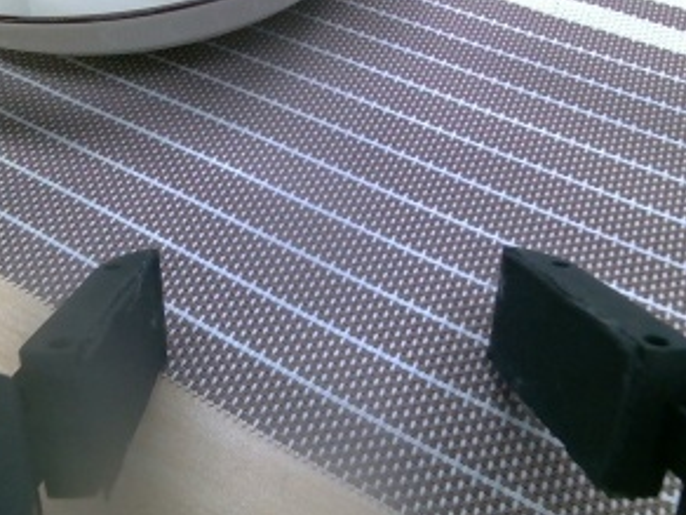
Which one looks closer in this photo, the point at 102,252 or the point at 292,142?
the point at 102,252

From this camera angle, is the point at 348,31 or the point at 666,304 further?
the point at 348,31

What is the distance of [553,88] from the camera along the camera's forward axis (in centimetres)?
15.1

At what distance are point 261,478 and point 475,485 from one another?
1.55 inches

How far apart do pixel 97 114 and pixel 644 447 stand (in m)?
0.139

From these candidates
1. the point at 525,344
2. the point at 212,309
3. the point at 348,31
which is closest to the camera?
the point at 525,344

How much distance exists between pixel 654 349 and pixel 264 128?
10.1 centimetres

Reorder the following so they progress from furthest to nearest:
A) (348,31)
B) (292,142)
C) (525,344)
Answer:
1. (348,31)
2. (292,142)
3. (525,344)

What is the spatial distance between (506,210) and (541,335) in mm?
52

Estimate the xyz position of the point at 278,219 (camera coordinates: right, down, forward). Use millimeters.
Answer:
(-16, -9, 122)

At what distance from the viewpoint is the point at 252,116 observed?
0.451 feet

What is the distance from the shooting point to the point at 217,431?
0.319 ft

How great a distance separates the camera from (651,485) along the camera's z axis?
0.072 metres

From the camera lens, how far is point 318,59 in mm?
150

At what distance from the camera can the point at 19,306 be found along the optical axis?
105 millimetres

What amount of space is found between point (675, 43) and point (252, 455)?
0.170m

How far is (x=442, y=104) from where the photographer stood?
0.476 ft

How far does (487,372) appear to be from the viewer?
109mm

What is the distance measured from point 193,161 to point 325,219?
38 millimetres

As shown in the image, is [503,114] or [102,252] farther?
[503,114]

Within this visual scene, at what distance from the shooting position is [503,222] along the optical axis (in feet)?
0.418

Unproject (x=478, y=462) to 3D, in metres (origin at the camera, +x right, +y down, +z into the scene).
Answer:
(0.025, 0.038, 0.100)

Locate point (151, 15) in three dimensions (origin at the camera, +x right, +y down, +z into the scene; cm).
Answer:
(-4.2, -5.3, 10.7)
